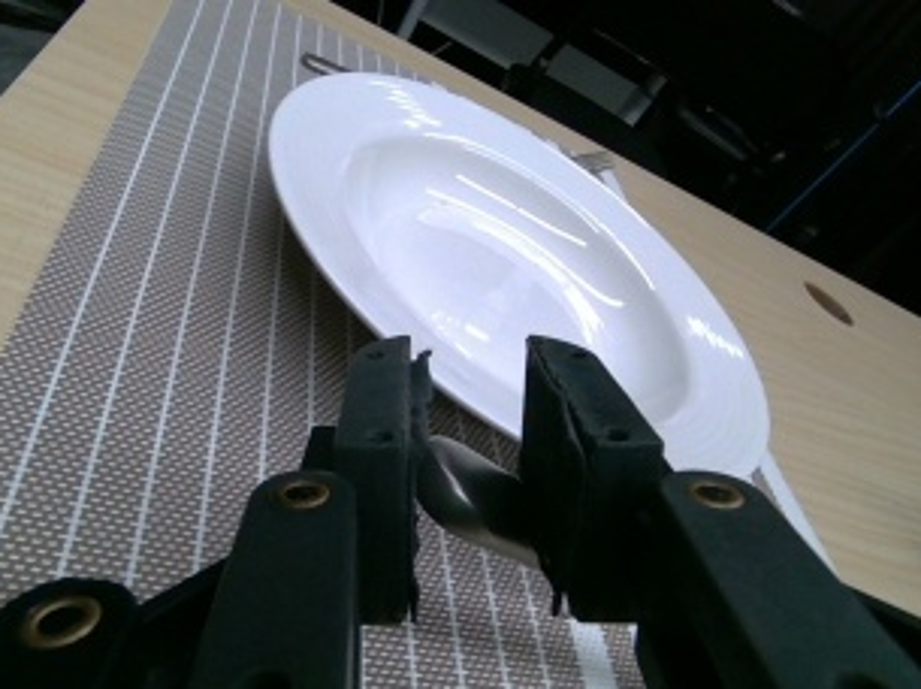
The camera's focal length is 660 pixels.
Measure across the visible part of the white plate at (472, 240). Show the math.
Real size ≈ 19.9 cm
Edge pixels: (281, 103), (755, 464)
Apparent size = √((755 - 281)² + (464 - 103)²) = 596 px
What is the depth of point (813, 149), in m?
2.25
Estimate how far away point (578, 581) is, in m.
0.08
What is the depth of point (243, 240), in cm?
22.2
